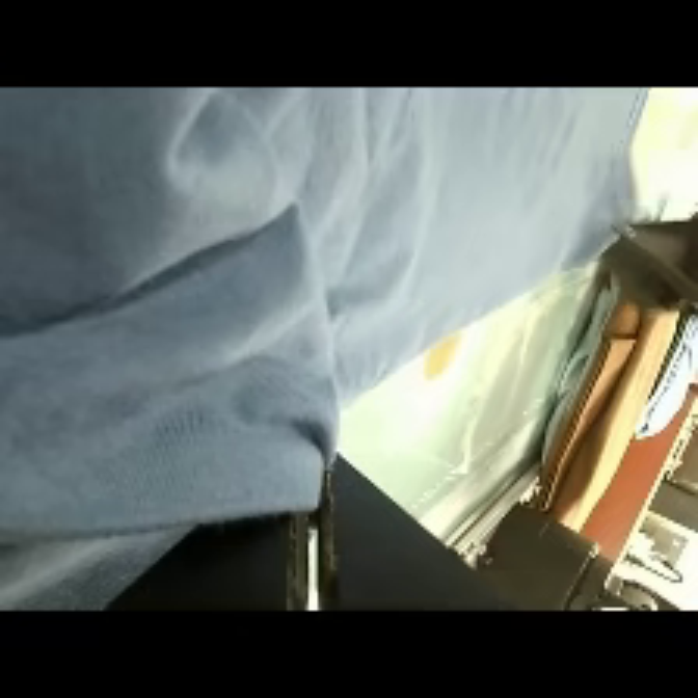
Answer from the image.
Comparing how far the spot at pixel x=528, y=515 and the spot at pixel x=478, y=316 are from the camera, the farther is the spot at pixel x=528, y=515.
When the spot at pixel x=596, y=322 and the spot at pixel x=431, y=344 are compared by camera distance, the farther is the spot at pixel x=596, y=322.
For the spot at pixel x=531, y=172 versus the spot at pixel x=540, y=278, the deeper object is the spot at pixel x=540, y=278.
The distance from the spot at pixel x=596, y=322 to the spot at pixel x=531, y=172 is 30.1 cm.
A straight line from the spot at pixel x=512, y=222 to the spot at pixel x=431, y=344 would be 7.5 cm long.
